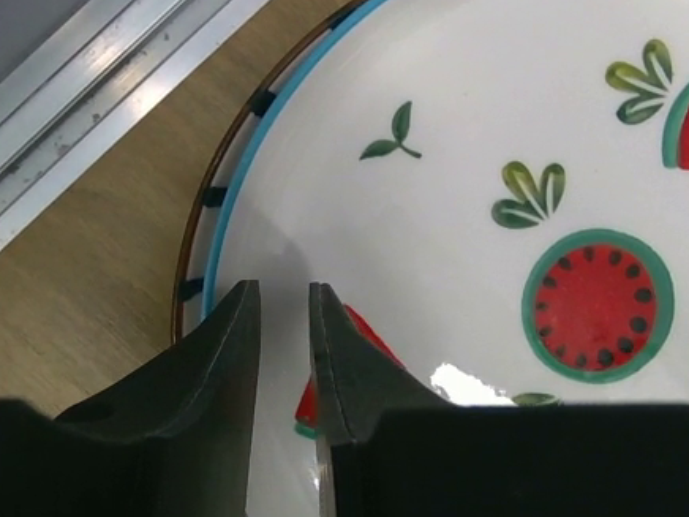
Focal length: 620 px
**To protect a centred gripper from the aluminium rail located at (100, 71), on which side should a bumper pad go, right or left?
[A] right
[B] left**
[B] left

**To spot the aluminium rail located at (100, 71) near the end of an edge-to-edge sweep of the photo, should the sweep begin at the right or left edge?
[A] left
[B] right**
[B] right

